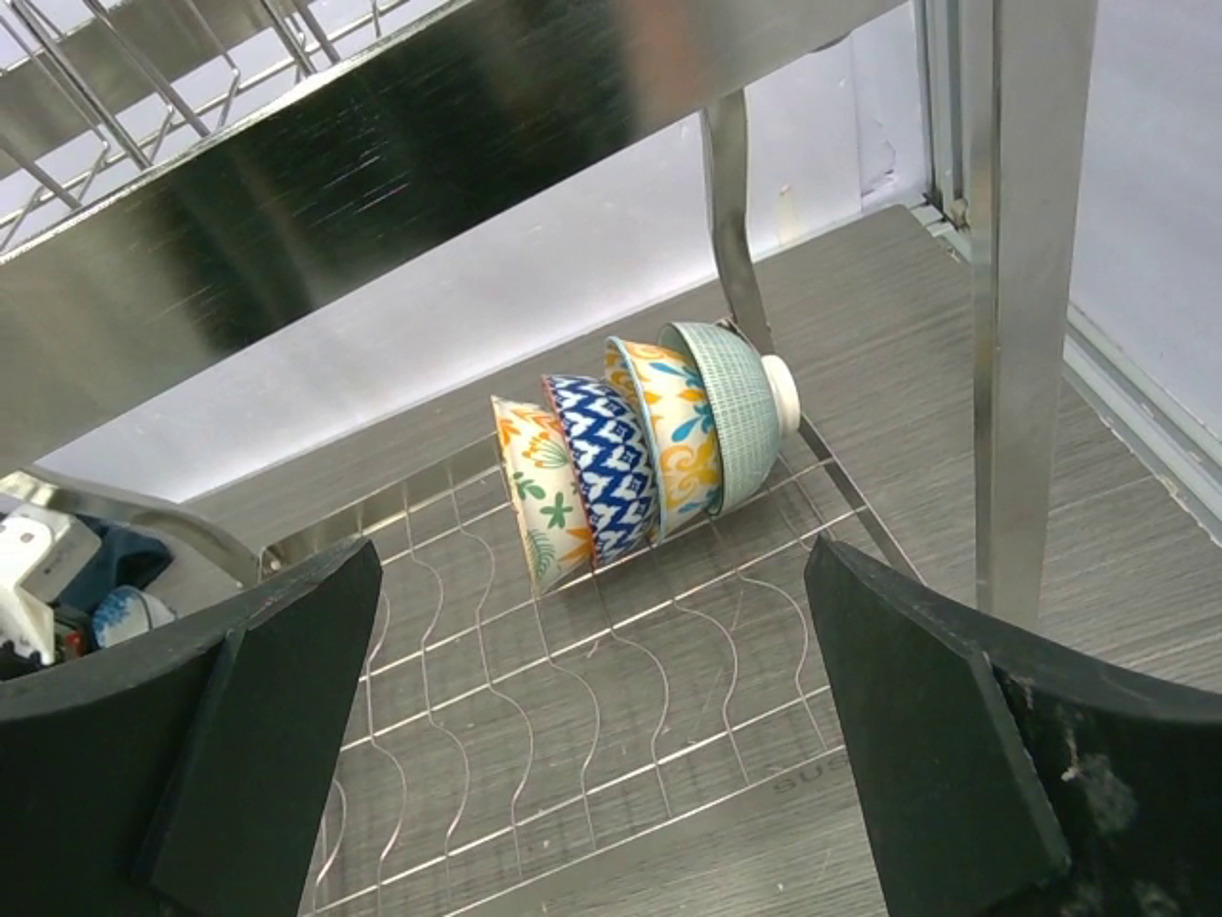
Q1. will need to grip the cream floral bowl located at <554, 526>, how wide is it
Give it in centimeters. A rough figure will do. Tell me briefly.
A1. My estimate is 3 centimetres.

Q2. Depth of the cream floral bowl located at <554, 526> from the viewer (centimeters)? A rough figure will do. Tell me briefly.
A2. Roughly 39 centimetres from the viewpoint.

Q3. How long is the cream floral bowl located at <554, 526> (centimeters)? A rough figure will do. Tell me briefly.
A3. Around 10 centimetres, longest side.

